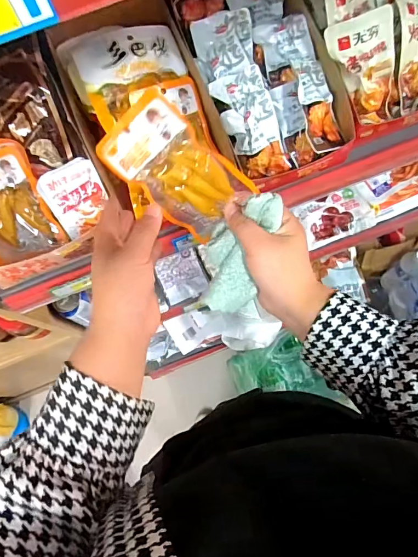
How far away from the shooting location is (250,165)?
0.500 metres

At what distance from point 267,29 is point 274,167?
16.7cm

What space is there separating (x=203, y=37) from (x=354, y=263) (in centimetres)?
76.1

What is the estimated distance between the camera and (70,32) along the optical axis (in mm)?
492

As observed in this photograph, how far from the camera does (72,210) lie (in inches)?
19.66

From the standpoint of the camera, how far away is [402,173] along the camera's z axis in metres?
0.878

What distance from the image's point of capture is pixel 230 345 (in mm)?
1172

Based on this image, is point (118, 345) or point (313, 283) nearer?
point (118, 345)

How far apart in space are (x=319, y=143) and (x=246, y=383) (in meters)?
0.833

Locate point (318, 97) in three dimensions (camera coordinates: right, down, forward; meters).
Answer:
(0.133, -0.221, 0.486)

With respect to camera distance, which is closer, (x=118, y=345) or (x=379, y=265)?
(x=118, y=345)

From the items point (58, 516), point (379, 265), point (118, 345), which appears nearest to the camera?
point (58, 516)

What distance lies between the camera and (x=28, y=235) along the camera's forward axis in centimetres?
52.7

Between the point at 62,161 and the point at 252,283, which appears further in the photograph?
the point at 62,161

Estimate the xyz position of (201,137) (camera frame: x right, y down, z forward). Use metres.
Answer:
(-0.010, -0.185, 0.523)

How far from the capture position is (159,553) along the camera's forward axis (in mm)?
218

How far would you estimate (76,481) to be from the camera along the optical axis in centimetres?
30.1

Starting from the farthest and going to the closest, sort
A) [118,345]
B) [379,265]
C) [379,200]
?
[379,265] → [379,200] → [118,345]

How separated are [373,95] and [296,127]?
0.103 metres

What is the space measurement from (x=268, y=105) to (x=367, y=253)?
2.269ft

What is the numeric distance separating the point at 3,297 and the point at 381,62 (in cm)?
55.2

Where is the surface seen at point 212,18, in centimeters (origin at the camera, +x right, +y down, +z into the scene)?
(0.4, -32.9, 50.4)

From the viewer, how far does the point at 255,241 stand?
0.381 m
